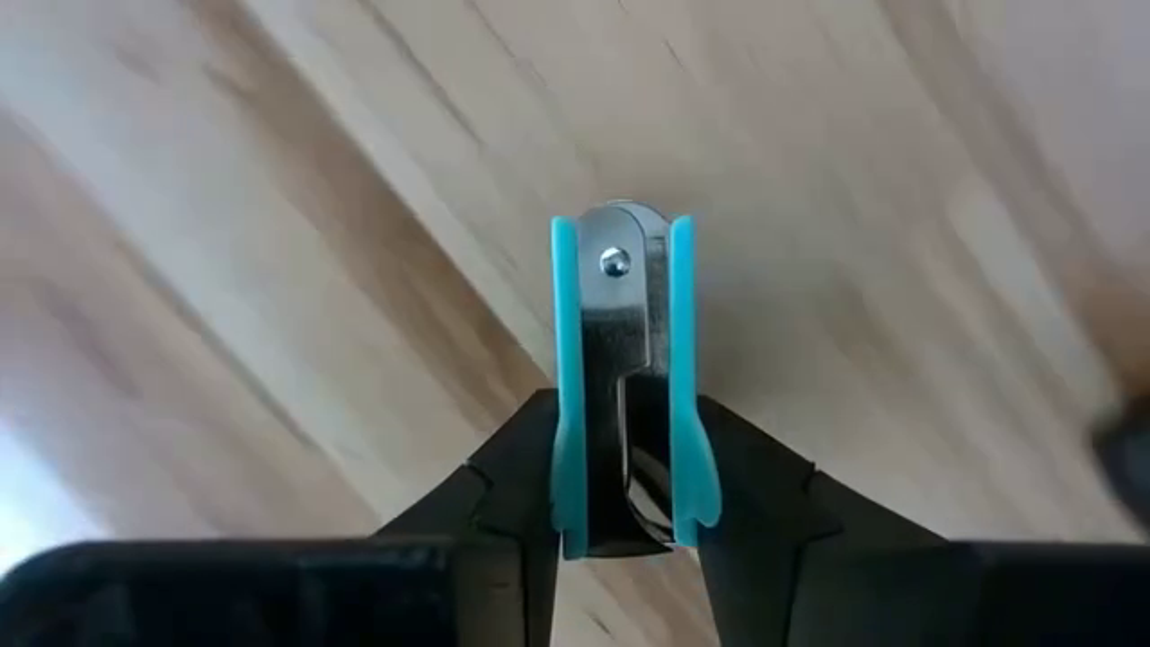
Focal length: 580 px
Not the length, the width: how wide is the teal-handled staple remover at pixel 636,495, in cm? 2.1
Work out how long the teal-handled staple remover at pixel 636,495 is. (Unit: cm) 5.6
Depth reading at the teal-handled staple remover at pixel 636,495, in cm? 9.1
